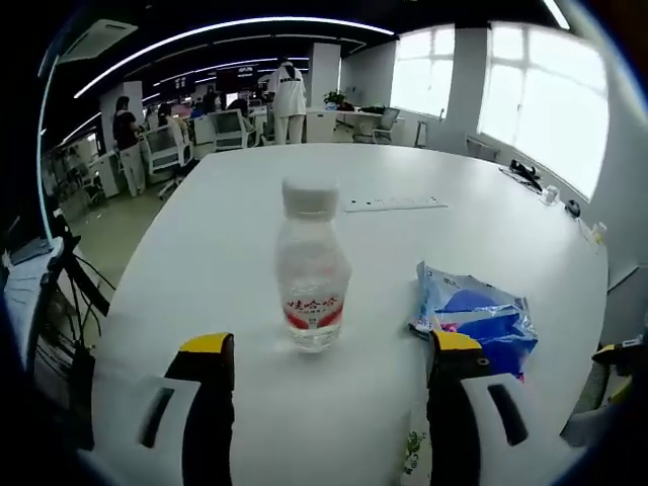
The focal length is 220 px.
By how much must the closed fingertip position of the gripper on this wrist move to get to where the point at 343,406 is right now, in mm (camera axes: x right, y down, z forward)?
(15, 107, 34)

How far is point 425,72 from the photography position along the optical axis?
2675 mm

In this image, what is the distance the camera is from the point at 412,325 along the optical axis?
0.706 ft

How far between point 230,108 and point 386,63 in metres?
3.99

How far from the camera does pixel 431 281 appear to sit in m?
0.27

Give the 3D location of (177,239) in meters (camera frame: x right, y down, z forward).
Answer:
(-0.294, -0.003, 0.334)

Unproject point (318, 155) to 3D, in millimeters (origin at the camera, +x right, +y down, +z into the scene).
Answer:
(-47, -315, 744)

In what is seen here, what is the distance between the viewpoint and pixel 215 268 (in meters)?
0.29

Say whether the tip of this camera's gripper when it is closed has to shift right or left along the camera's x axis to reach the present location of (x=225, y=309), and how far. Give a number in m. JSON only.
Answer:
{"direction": "left", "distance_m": 0.131}

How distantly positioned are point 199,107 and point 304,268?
5.09 meters

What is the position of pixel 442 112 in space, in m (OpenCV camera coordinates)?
(1.780, -2.039, 2.611)

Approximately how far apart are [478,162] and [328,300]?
4.683ft

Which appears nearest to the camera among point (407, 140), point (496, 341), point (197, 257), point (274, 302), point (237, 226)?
point (496, 341)

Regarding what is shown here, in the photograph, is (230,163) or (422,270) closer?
(422,270)

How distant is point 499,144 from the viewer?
1.80m

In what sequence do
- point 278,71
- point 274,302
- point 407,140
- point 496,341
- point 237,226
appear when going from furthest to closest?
point 407,140 > point 278,71 > point 237,226 > point 274,302 > point 496,341

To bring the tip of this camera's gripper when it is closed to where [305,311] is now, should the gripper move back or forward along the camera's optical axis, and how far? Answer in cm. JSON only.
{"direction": "forward", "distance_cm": 2.0}

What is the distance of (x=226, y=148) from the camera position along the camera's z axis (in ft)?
6.99

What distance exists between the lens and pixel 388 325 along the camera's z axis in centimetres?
23.5

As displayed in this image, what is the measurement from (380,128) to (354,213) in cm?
315.4

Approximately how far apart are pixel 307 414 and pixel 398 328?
0.470ft

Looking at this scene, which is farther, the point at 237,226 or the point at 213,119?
the point at 213,119

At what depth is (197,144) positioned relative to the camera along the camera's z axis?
150.27 inches

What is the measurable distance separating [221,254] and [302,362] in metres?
0.21

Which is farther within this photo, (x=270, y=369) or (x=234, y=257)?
(x=234, y=257)

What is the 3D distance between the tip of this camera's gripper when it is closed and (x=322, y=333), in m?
0.06

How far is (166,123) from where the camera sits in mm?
1538
